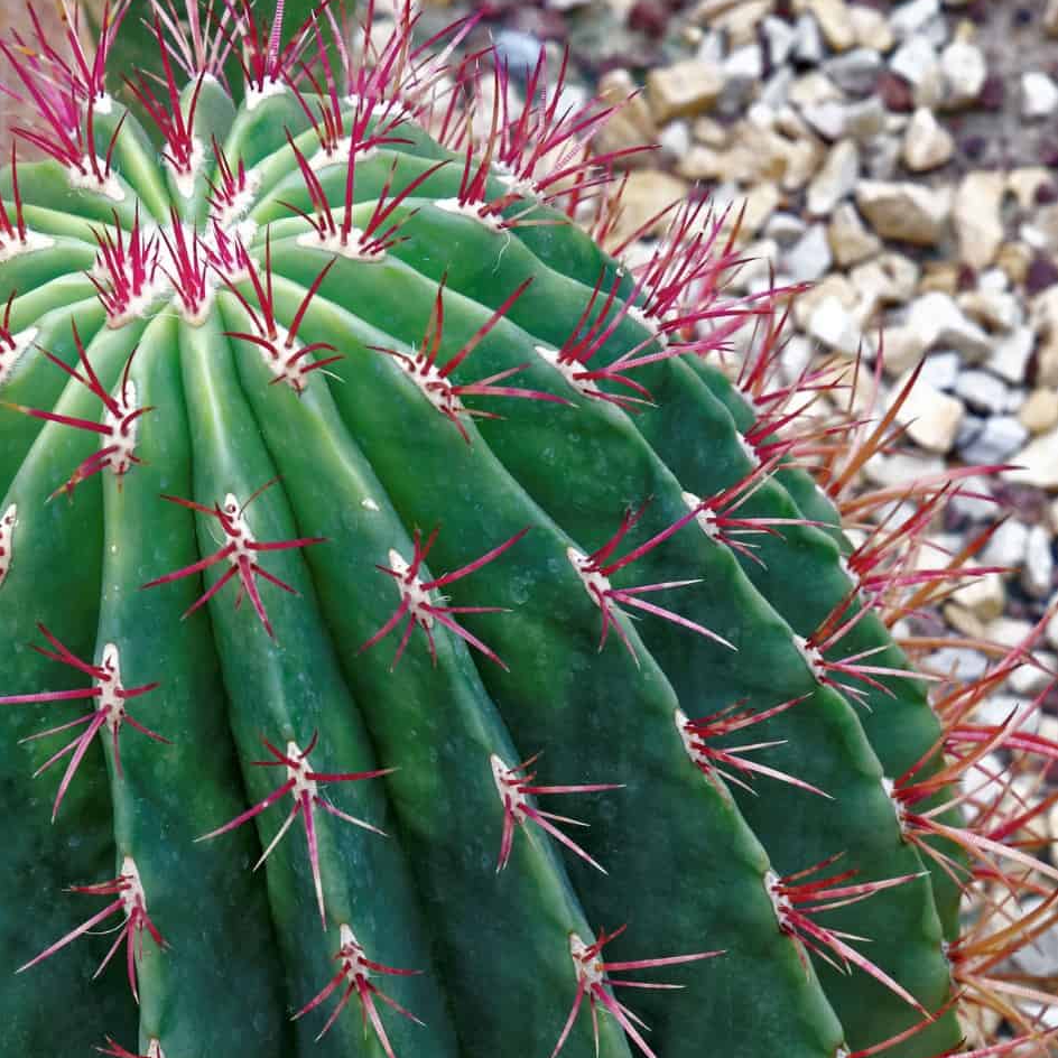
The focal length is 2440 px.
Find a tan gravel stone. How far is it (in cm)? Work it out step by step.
Position in the image: (980, 216)
Edges: (976, 270), (982, 170)
Apparent size = sqrt((982 - 976)**2 + (270 - 170)**2) = 100 px
True size ~ 2.9 cm
Depth = focal length * true size / apparent size = 2440 * 2.9 / 100 = 70.8 cm
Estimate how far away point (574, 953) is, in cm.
41.2
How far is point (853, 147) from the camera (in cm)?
72.1
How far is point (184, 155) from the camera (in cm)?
44.7
